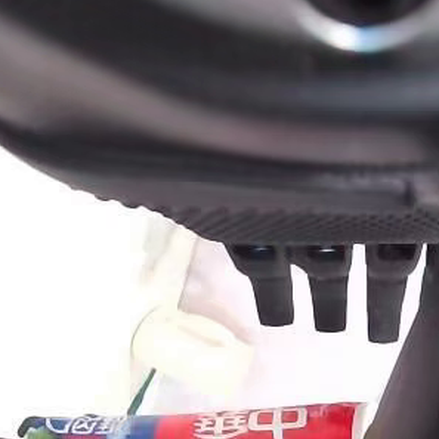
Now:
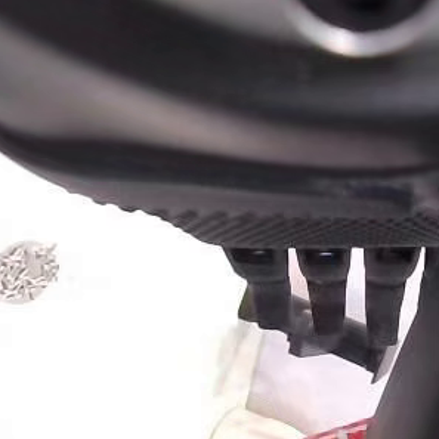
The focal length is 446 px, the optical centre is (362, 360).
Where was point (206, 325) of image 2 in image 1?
moved
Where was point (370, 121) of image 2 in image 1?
on the gripper
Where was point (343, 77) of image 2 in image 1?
on the gripper
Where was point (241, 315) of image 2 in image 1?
moved
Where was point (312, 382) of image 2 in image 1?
moved
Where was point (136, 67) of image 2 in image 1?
on the gripper
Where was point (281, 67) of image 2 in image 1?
on the gripper
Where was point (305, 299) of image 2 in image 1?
on the gripper
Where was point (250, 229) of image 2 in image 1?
on the gripper
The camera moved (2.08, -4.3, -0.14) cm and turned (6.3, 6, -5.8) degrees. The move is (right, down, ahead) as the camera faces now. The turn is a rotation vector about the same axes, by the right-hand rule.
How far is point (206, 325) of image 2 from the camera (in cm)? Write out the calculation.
Same point in image 1: it moved, so can't triangulate
Depth by eye ≈ 5.0 cm
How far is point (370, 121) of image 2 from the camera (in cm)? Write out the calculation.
Same point in image 1: it moves with the camera, so can't triangulate
Depth by eye ≈ 4.8 cm
